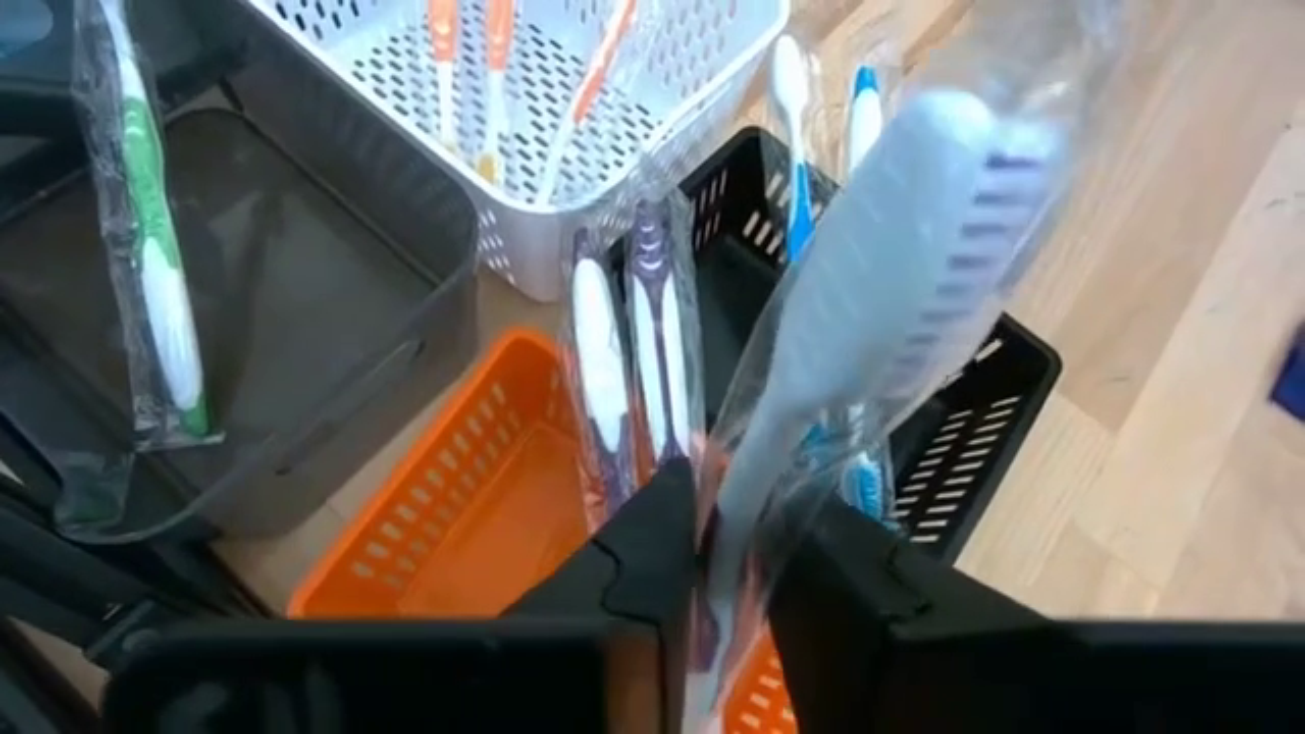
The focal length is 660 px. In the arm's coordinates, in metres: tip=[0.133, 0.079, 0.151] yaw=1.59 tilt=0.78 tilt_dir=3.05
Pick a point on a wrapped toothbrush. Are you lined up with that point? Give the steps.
Wrapped toothbrush: at (898, 268)
Spot straight below the gripper: (718, 481)
Error right in the picture ≈ 0.005 m
Error up in the picture ≈ 0.006 m
Picture right, in the arm's axes = (cos(yaw), sin(yaw)) = (cos(1.59), sin(1.59)) = (-0.019, 1.000)
Picture up, in the arm's axes = (-sin(yaw), cos(yaw)) = (-1.000, -0.019)
Move = error right × picture right + error up × picture up = 0.005 × (-0.019, 1.000) + 0.006 × (-1.000, -0.019) = (-0.006, 0.005) m
Target = tip + move = (0.133, 0.079) + (-0.006, 0.005) = (0.127, 0.084) m
Distance to move = √((-0.006)² + 0.005²) = 0.008 m
Lined up (within 0.02 m)? 0.008 < 0.02, so yes
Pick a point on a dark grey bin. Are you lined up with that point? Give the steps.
Dark grey bin: at (308, 306)
Spot straight below the gripper: (718, 481)
Error right in the picture ≈ -0.141 m
Error up in the picture ≈ 0.107 m
Picture right, in the arm's axes = (cos(yaw), sin(yaw)) = (cos(1.59), sin(1.59)) = (-0.019, 1.000)
Picture up, in the arm's axes = (-sin(yaw), cos(yaw)) = (-1.000, -0.019)
Move = error right × picture right + error up × picture up = -0.141 × (-0.019, 1.000) + 0.107 × (-1.000, -0.019) = (-0.104, -0.143) m
Target = tip + move = (0.133, 0.079) + (-0.104, -0.143) = (0.029, -0.064) m
Distance to move = √((-0.104)² + (-0.143)²) = 0.177 m
Lined up (within 0.02 m)? 0.177 ≥ 0.02, so no
